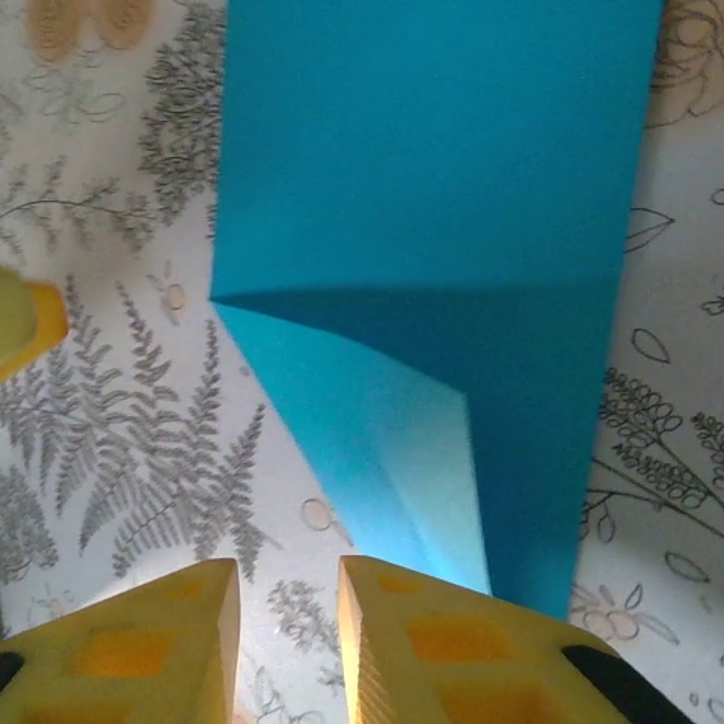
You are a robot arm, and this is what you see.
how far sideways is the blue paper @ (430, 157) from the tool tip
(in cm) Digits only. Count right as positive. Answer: 2.9
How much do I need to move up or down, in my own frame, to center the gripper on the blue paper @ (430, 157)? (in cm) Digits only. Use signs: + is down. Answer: -5.9
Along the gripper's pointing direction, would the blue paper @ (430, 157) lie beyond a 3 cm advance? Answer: Yes.
